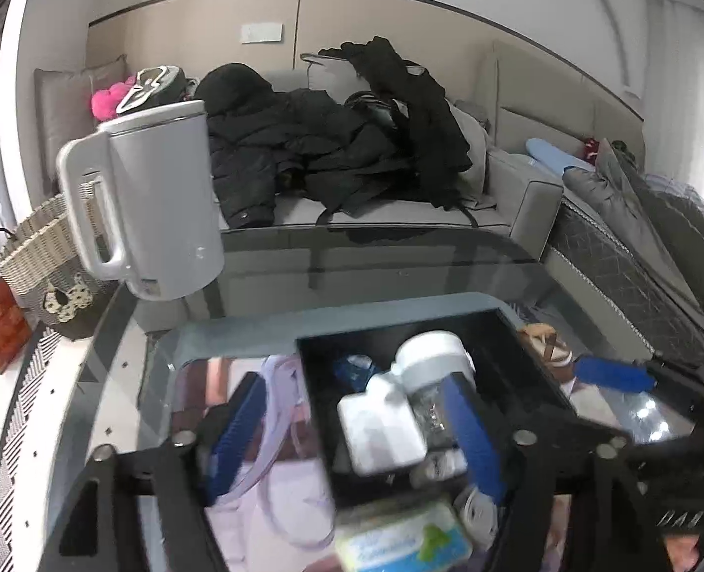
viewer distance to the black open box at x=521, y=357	8in.
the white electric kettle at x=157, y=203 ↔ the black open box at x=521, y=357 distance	15in.
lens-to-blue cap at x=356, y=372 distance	8in.
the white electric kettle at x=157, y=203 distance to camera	10in.
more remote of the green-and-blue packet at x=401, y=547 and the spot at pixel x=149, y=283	The spot at pixel x=149, y=283.
